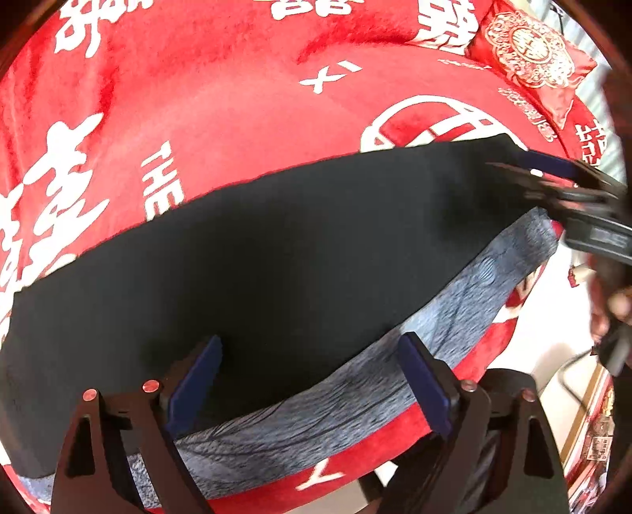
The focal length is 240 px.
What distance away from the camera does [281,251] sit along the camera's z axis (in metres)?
0.125

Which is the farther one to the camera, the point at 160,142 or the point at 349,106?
the point at 349,106

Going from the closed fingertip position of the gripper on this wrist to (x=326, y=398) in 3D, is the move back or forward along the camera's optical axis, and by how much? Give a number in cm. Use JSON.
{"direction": "back", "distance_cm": 2.5}

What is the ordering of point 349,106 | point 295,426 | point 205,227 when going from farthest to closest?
point 349,106 > point 205,227 > point 295,426

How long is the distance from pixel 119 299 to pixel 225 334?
72 mm

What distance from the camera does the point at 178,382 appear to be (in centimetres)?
6.9

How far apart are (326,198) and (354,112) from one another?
0.199 meters

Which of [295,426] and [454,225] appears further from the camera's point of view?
[454,225]

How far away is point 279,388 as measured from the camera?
105 mm

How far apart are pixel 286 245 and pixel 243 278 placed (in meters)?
0.028

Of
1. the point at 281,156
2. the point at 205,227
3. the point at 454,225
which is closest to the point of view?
the point at 205,227

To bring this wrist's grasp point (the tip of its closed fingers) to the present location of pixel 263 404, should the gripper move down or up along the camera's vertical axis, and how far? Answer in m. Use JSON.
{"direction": "down", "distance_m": 0.030}

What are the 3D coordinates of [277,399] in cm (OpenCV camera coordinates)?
(-1.5, 6.2, 10.3)

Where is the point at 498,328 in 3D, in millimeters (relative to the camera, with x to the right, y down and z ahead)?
(172, 54, 169)

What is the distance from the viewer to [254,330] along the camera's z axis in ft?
0.373

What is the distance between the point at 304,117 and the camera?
0.209 meters

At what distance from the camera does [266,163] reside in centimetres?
17.5

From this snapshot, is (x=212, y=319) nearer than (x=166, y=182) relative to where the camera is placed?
Yes

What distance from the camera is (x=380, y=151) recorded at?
0.495 feet

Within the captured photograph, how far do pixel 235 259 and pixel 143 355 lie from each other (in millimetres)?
75

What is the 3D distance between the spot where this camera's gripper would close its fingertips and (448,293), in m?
0.088

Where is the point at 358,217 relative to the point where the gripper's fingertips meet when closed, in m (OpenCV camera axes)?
(0.028, -0.064, 0.005)

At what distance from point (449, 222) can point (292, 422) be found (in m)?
0.156

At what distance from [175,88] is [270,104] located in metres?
0.164

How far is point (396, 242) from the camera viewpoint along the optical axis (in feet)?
0.440

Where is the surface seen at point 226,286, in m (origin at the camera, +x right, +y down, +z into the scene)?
(-0.042, 0.009, 0.118)

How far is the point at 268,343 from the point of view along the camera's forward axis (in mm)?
112
